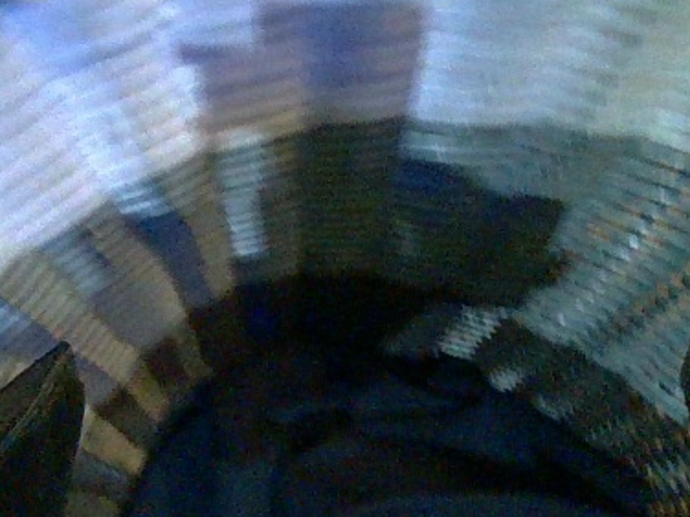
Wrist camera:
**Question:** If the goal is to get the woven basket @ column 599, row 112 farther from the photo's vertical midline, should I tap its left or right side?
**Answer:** Left.

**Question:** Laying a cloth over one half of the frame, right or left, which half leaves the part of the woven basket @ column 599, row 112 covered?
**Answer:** Right.

